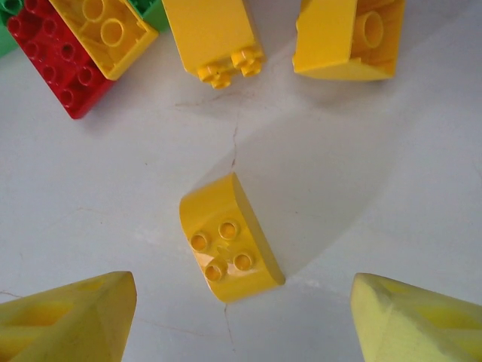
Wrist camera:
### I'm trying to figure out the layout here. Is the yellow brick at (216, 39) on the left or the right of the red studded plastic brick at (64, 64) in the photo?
Right.

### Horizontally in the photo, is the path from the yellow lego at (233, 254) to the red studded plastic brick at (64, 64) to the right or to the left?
Left.

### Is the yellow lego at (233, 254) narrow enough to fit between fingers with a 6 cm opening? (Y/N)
Y.

